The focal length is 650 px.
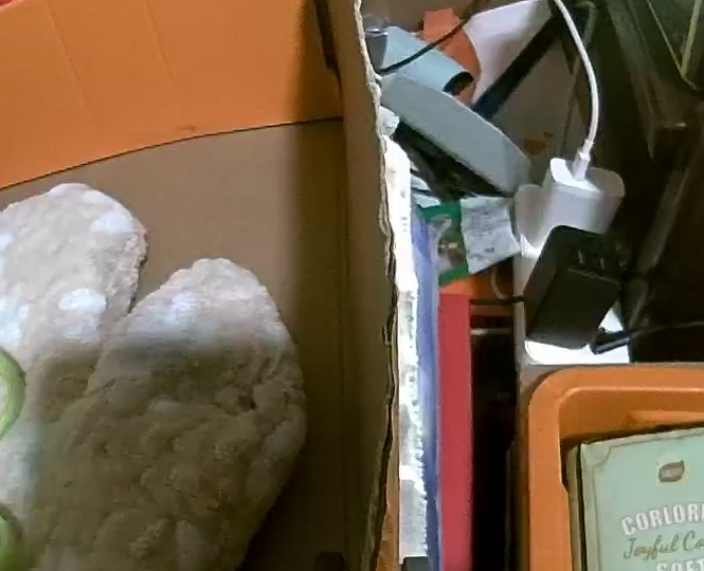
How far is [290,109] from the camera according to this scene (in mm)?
287

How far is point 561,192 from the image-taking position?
412 millimetres

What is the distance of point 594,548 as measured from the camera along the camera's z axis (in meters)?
0.219

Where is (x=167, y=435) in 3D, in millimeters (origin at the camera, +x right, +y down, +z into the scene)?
(-45, 36, 153)

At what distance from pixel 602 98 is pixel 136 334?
38.9 cm

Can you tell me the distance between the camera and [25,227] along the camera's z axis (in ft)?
0.729

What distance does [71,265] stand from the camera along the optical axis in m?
0.207

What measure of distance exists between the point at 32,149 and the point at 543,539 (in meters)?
0.290

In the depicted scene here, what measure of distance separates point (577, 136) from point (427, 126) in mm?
123

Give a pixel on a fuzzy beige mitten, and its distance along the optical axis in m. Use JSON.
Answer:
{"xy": [130, 441], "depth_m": 0.152}

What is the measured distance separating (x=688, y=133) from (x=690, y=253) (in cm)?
7.3

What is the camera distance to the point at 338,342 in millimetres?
207

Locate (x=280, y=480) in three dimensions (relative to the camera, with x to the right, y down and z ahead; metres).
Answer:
(-0.018, 0.049, 0.159)

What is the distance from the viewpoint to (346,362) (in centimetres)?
19.8

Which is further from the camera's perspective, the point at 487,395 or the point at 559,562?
the point at 487,395

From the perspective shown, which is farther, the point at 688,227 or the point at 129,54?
the point at 688,227

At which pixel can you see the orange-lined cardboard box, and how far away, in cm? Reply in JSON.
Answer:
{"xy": [173, 49], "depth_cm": 26.3}

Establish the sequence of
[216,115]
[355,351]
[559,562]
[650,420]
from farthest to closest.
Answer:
[216,115]
[650,420]
[559,562]
[355,351]

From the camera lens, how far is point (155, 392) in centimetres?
16.1
